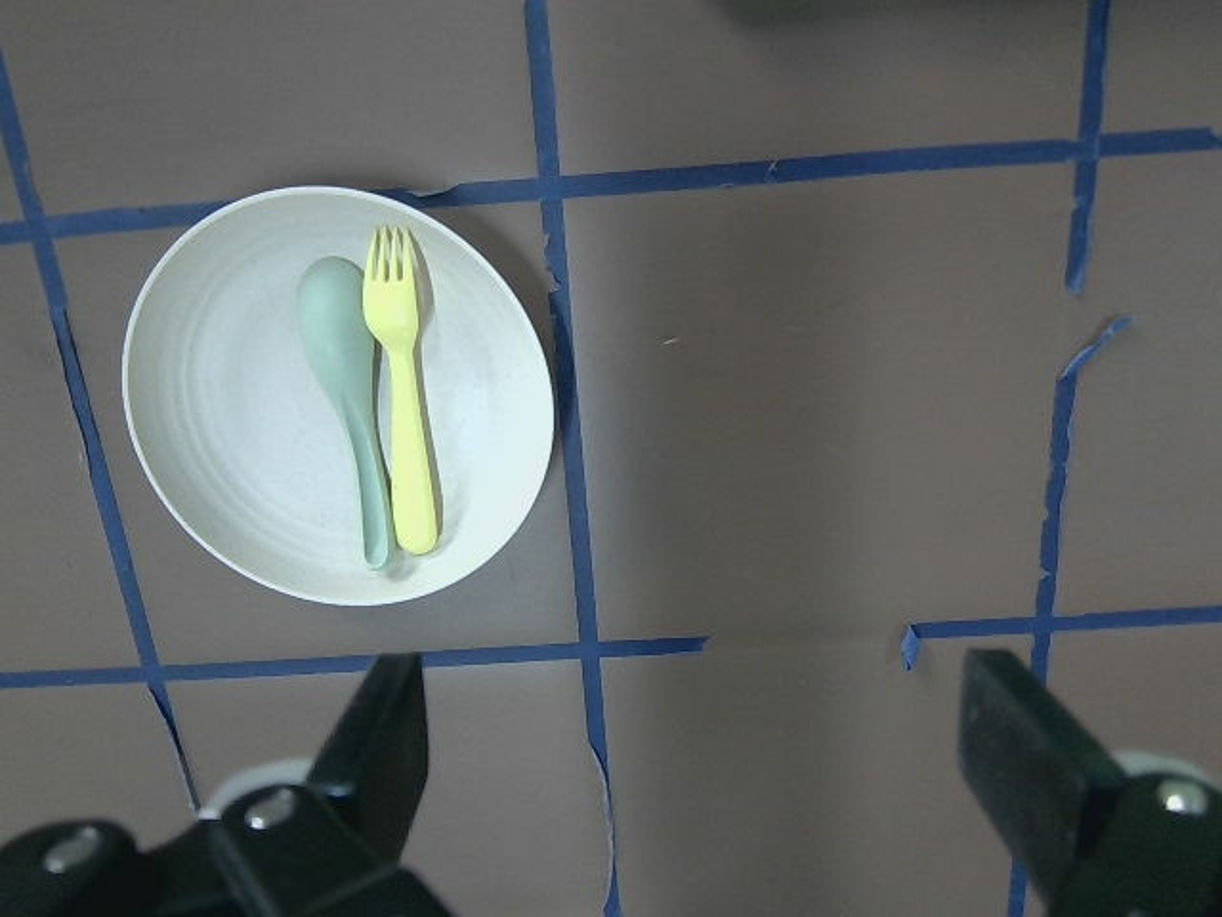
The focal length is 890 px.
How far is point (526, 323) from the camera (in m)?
0.400
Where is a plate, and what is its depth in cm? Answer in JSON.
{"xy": [239, 440], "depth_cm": 43.7}
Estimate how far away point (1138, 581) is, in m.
0.460
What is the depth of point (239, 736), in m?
0.497
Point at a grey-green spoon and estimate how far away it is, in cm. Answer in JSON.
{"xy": [337, 339], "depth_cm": 41.0}
